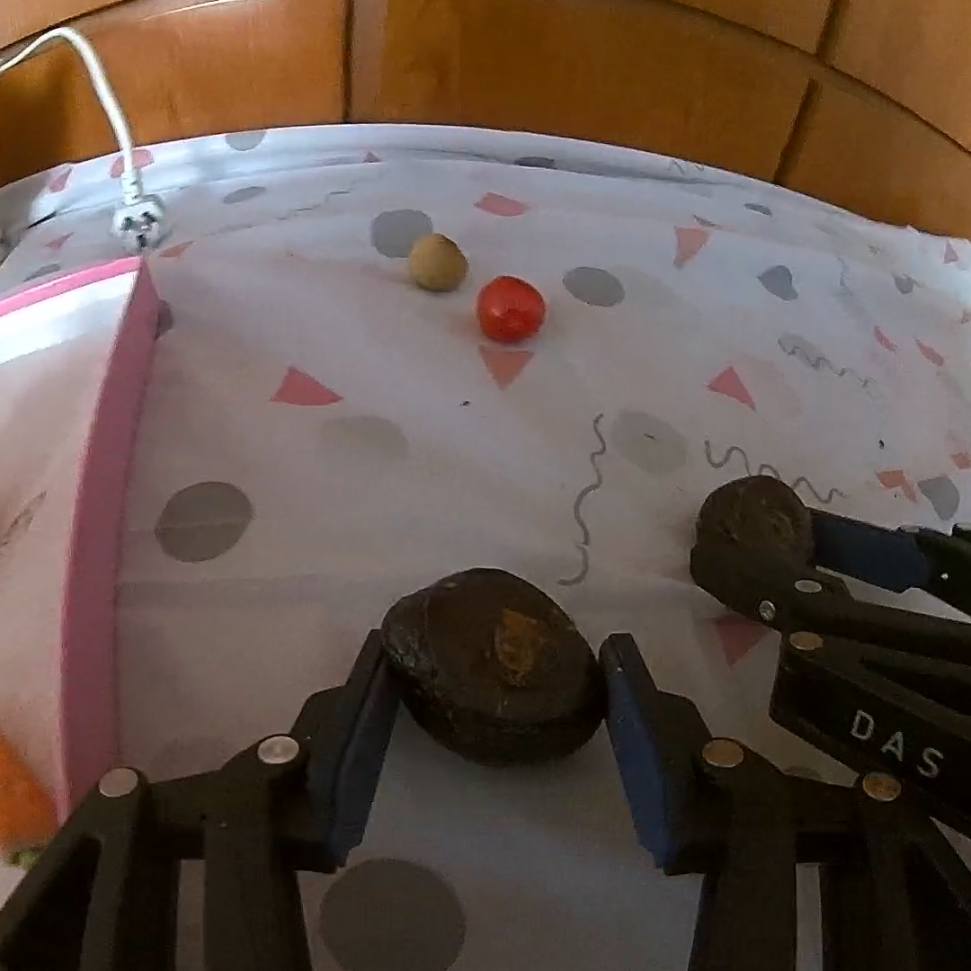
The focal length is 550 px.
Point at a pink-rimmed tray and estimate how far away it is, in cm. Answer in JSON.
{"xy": [35, 649], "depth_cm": 10.8}
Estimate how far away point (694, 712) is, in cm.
8.6
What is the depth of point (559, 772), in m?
0.118
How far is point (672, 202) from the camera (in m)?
0.350
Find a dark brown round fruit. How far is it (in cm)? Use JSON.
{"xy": [494, 669], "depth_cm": 10.1}
